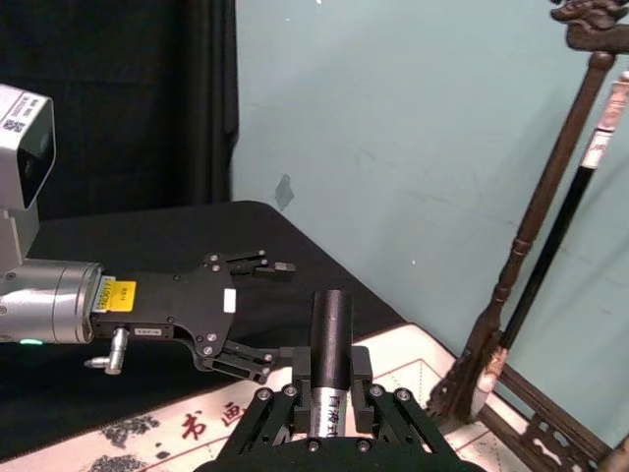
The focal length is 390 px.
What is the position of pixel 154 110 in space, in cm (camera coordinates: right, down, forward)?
(-36.2, -28.8, 88.4)

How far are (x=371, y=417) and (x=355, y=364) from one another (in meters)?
0.02

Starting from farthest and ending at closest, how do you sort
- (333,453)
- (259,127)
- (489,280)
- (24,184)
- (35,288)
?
(259,127), (489,280), (35,288), (24,184), (333,453)

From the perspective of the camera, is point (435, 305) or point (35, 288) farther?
point (435, 305)

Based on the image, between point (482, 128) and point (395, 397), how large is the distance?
32.8 centimetres

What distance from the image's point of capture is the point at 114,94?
830 millimetres

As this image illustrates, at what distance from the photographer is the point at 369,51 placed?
19.91 inches

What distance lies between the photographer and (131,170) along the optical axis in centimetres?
91.4

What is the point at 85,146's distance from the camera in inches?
33.14

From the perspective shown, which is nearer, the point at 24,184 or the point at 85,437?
the point at 24,184

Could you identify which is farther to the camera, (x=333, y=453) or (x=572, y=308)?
(x=572, y=308)

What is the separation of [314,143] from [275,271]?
37.1 cm

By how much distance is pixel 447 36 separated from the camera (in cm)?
40.5

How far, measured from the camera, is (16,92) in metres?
0.16

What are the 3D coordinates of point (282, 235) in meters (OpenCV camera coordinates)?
(-0.051, -0.001, 0.662)

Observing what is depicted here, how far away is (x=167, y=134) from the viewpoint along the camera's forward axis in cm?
92.1

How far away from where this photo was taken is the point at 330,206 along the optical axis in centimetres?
61.6

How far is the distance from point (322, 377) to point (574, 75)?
1.056ft

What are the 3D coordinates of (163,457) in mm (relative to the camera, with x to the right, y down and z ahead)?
(-116, 173, 300)

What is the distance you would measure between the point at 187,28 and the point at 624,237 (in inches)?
33.46

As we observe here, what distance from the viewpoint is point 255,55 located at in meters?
0.76

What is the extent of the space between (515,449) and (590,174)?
0.682 ft

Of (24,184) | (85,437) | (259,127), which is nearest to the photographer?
(24,184)
